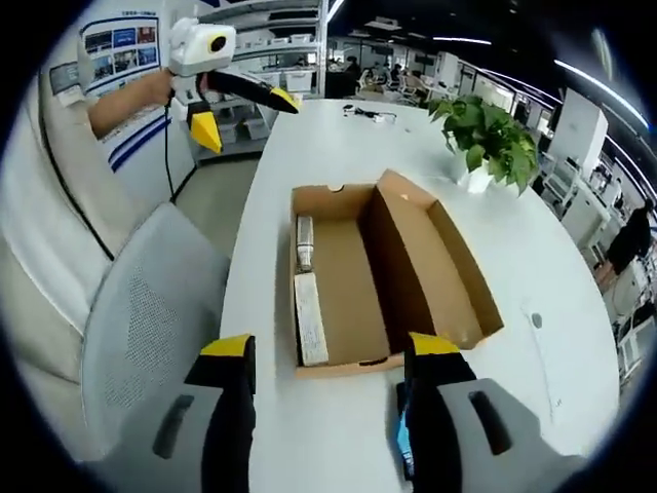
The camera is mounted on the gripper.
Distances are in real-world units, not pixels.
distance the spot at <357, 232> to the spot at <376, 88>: 228.6 inches.
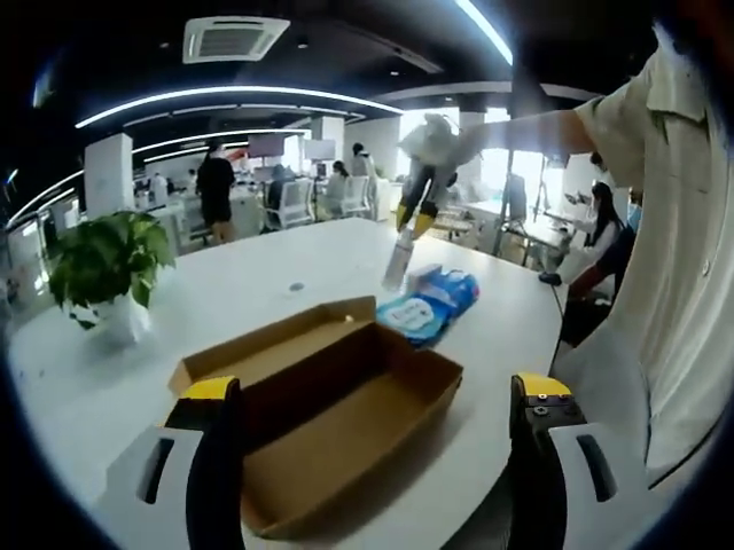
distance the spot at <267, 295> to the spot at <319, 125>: 246.4 inches.
